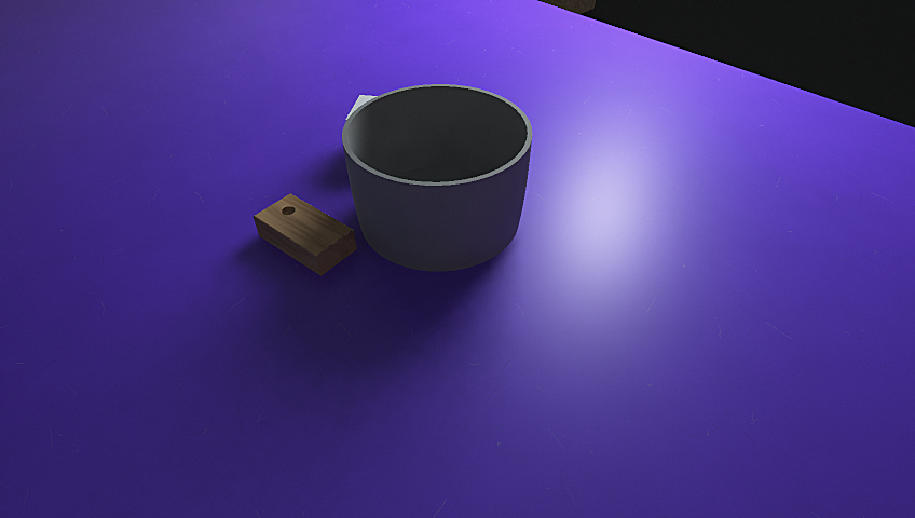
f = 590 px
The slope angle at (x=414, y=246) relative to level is 86°.
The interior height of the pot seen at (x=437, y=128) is 63 millimetres.
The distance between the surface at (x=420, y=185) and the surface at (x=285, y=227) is 105 millimetres.
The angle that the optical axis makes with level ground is 44°.
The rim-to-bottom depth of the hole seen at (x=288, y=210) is 4 millimetres.
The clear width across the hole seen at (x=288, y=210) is 9 millimetres.
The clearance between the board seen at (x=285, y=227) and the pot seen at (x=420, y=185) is 7 millimetres.
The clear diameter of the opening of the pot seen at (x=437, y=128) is 109 millimetres.
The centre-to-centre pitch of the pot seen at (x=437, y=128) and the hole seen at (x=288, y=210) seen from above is 99 millimetres.
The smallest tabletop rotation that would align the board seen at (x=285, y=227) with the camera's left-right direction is 38°.
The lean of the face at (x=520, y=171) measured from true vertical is 1°.
